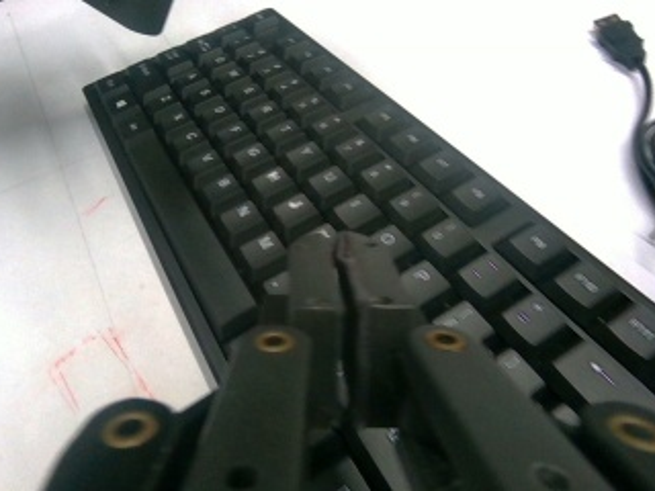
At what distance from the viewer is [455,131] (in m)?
0.225

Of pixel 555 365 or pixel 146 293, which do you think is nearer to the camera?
pixel 555 365

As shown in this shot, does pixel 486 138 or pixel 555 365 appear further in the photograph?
pixel 486 138

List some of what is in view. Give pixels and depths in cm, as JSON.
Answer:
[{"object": "keyboard", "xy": [269, 131], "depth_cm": 20.0}]

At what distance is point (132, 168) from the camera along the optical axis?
0.656ft

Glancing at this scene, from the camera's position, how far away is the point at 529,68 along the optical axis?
25.3 centimetres

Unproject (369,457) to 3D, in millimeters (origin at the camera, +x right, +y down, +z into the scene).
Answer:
(11, 56, 119)

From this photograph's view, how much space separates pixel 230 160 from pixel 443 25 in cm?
17.7

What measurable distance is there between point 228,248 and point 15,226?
4.58 inches

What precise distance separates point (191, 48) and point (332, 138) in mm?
119

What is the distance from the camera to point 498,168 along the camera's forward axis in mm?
208

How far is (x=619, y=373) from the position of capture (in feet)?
0.418

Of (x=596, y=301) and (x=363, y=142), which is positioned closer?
(x=596, y=301)

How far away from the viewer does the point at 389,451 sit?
0.391 feet

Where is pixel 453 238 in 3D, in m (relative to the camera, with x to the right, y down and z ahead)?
(0.043, -0.003, 0.157)

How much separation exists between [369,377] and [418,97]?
198 millimetres

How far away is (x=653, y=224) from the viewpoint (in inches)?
7.37

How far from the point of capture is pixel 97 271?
183 mm
